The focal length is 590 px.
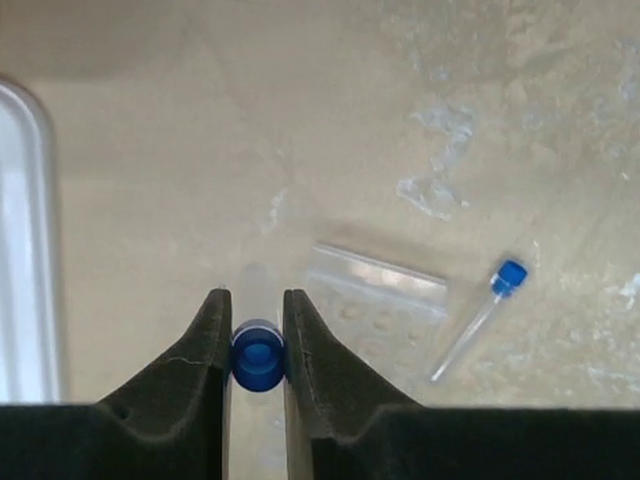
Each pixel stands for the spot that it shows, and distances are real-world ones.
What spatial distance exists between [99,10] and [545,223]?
0.856 feet

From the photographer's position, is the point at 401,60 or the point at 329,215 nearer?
the point at 401,60

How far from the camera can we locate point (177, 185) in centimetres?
33.6

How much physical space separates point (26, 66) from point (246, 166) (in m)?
0.144

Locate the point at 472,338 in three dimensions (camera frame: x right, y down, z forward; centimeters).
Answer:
(8.4, 5.5, 33.5)

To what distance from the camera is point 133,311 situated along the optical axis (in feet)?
1.214

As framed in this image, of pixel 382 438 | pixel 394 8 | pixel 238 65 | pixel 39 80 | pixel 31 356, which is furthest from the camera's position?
pixel 31 356

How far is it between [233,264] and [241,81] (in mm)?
105

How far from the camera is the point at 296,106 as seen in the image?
30.9 centimetres

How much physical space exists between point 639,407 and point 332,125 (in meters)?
0.224

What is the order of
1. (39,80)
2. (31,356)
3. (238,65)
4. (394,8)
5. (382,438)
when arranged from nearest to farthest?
(382,438), (394,8), (238,65), (39,80), (31,356)

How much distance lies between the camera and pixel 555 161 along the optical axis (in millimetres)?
297

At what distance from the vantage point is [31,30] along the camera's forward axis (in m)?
0.320

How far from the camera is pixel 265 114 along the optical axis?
1.027 ft

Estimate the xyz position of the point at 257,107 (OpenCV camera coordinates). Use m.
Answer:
(-0.034, -0.071, 0.313)

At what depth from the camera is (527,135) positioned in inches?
11.60

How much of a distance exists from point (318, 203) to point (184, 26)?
118mm

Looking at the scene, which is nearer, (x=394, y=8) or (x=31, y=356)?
(x=394, y=8)

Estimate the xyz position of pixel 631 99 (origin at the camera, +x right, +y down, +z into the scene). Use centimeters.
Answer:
(14.2, -6.5, 28.2)

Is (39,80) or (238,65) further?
(39,80)

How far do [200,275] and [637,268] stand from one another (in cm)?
23.5

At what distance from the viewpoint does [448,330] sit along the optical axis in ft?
1.102

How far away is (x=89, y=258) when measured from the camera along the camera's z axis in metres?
0.363
